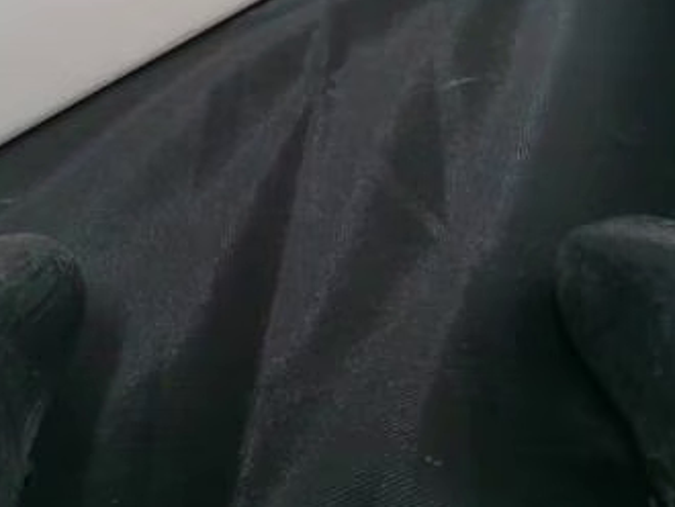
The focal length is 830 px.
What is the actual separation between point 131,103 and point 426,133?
0.049 meters

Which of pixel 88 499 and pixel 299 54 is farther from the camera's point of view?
pixel 299 54

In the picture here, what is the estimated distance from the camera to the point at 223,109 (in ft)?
0.446

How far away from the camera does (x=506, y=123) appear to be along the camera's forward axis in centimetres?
13.2

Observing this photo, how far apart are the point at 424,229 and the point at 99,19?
60 millimetres

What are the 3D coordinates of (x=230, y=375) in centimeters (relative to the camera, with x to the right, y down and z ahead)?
(-1.3, 1.5, 10.2)

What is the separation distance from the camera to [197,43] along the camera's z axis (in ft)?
0.489

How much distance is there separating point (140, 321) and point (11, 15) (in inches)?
1.88

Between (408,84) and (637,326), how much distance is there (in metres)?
0.069

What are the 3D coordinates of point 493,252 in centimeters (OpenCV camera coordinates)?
(2.1, -0.1, 11.5)

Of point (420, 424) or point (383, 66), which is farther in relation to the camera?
point (383, 66)

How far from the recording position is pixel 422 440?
9.4 centimetres

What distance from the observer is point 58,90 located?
0.127 m

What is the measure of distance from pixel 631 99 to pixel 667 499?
7.6cm

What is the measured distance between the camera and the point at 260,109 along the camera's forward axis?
0.137 m

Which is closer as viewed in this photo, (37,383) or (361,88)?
(37,383)

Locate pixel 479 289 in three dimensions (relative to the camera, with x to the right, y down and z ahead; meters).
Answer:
(0.018, 0.004, 0.111)

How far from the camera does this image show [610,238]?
0.311ft

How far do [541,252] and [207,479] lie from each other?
0.054 metres

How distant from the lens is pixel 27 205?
11.9 centimetres

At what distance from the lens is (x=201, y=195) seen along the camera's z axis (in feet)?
0.398
